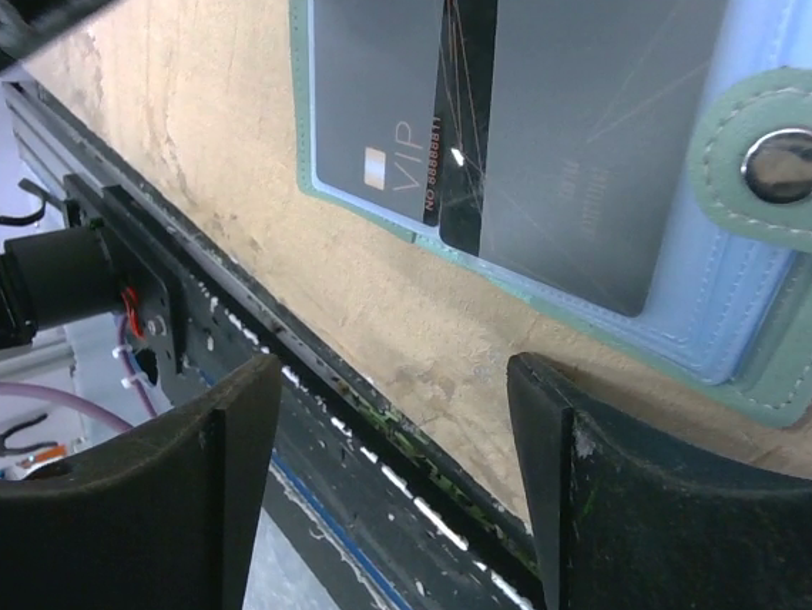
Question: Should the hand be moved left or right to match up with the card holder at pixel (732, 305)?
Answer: right

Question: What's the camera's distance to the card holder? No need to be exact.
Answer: 0.10 m

